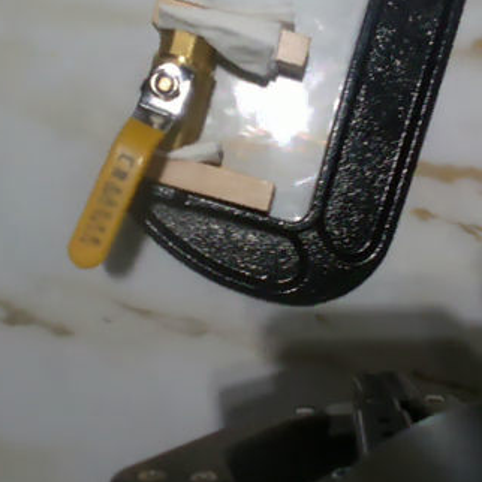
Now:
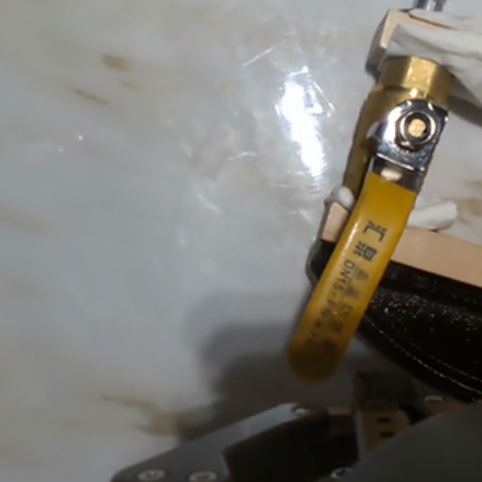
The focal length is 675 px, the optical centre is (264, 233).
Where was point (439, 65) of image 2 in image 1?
[196, 36]
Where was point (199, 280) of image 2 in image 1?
[39, 207]
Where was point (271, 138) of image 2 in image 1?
[90, 95]
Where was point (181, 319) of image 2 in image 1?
[26, 237]
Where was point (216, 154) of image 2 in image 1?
[47, 109]
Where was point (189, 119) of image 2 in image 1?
[25, 82]
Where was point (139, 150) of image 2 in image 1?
out of view
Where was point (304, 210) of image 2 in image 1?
hidden
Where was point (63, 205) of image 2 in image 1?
out of view
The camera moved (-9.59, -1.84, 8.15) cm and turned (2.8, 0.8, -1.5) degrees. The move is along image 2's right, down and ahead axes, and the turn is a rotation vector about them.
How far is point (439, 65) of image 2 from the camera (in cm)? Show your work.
In image 1: (196, 36)
Lens distortion: small
Without the rotation = (196, 36) rotated by (-2.8, -0.8, 1.5) degrees = (192, 69)
Disparity in x = 192 - 439 = -247 px
Pixels from centre = 192 - 264 = -72 px
Depth = (focal length × move right - pixels from centre × move ahead) / disparity = (675 × (-9.59) - (-72) × 8.15) / (-247) = (-6473.25 - (-586.8)) / (-247) = -5886.45 / (-247) = 23.8 cm
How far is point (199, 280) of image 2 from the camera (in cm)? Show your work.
In image 1: (39, 207)
Lens distortion: small
Without the rotation = (39, 207) rotated by (-2.8, -0.8, 1.5) degrees = (29, 234)
Disparity in x = 29 - 199 = -170 px
Pixels from centre = 29 - 264 = -235 px
Depth = (focal length × move right - pixels from centre × move ahead) / disparity = (675 × (-9.59) - (-235) × 8.15) / (-170) = (-6473.25 - (-1915.25)) / (-170) = -4558 / (-170) = 26.8 cm
